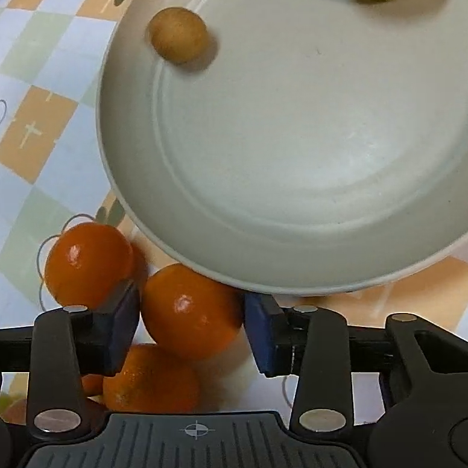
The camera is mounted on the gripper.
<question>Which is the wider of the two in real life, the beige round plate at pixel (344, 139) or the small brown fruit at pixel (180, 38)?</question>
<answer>The beige round plate</answer>
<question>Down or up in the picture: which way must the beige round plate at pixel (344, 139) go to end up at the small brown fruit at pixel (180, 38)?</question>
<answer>Up</answer>
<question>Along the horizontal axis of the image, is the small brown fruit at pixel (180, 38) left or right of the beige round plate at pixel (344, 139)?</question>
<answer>Left</answer>
